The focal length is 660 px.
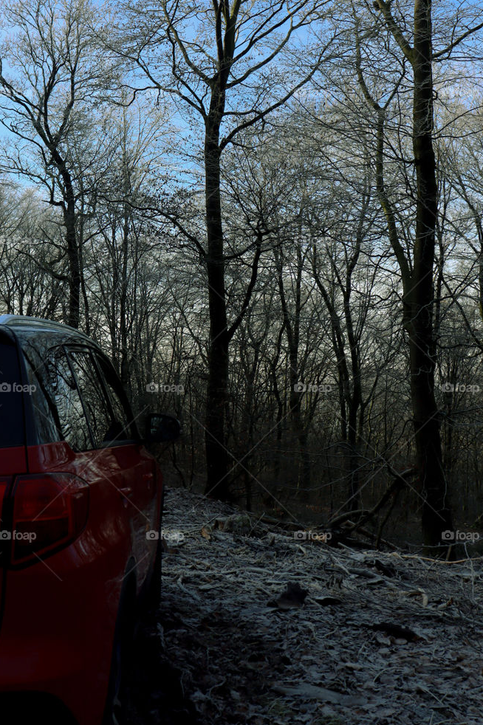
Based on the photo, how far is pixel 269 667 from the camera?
3685 mm

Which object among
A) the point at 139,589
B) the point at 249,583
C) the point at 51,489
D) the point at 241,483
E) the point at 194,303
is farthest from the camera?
the point at 194,303

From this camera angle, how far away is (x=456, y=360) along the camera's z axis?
1325cm

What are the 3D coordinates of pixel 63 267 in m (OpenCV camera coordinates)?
(-6.06, -3.23, 22.56)

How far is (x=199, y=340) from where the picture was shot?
17589 millimetres

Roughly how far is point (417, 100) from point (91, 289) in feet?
49.3

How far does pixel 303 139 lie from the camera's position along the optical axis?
38.3ft

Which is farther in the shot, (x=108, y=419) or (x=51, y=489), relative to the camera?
(x=108, y=419)

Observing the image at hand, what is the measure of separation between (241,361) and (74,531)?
1472 centimetres

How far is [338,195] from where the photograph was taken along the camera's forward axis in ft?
34.3

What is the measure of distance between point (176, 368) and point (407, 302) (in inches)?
350

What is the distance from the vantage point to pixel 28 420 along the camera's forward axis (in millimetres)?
2022

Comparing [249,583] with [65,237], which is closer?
[249,583]

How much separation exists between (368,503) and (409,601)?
71.7 ft

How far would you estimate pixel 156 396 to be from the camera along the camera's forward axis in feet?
64.7

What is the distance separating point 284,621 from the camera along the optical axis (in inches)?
170

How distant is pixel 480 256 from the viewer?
439 inches

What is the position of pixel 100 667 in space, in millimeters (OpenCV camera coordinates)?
(-420, 913, 2015)

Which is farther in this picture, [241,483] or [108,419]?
[241,483]

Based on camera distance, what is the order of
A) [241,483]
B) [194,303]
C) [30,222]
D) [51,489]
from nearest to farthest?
1. [51,489]
2. [241,483]
3. [194,303]
4. [30,222]

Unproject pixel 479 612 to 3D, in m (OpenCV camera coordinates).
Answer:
(1.74, 1.82, 4.82)

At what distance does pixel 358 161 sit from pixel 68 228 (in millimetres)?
12774

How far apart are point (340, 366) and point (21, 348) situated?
19.0m
